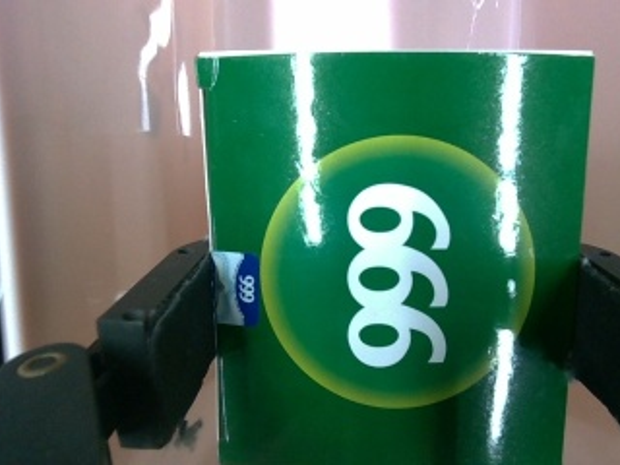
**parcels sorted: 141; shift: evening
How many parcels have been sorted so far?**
141 parcels have been sorted.

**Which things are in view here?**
A green box with a small blue and white label, black gripper fingers and a shiny pinkish surface behind them.

**What's the camera depth reading for the point at 411,144 in mm?**
Maybe 78 mm.

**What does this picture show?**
A shiny green box with white digits printed sideways in a yellow-edged circle sits between black gripper fingers, in front of a glossy pinkish surface.

**Let me know the depth of the glossy green box at 394,262. I need it in mm.**
About 82 mm from the camera.

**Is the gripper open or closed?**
Open, with its fingers apart

**please estimate depth for the point at 510,39
I need it in mm.**
191 mm from the camera.

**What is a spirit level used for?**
It is used to check whether a surface is perfectly horizontal or vertical.

